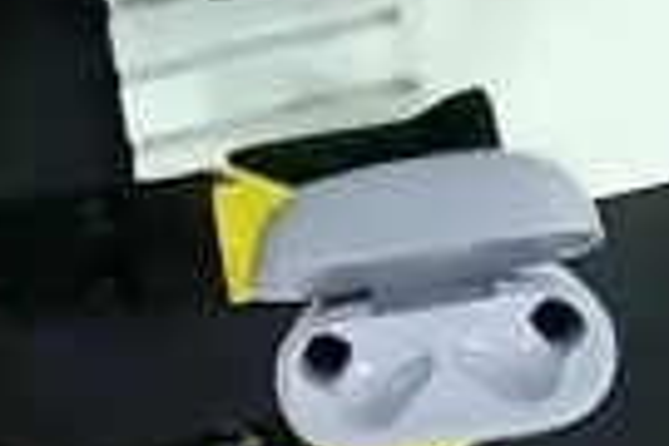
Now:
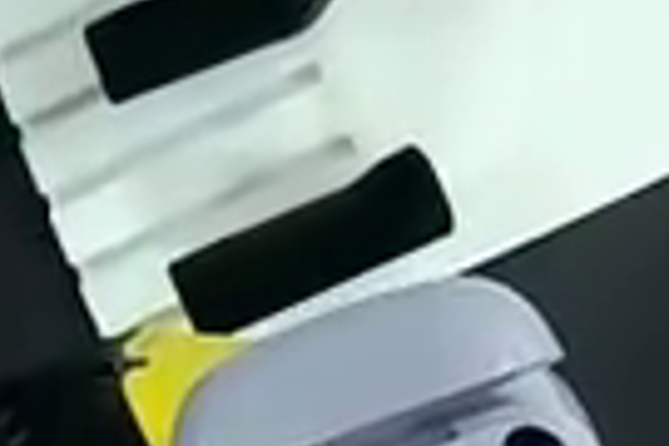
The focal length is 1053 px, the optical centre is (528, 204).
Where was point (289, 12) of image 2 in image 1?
out of view
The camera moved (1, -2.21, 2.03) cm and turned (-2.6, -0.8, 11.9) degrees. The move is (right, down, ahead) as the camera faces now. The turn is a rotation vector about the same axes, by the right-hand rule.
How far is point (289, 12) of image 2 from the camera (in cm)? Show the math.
In image 1: out of view, so can't triangulate
Depth by eye ≈ 23.4 cm
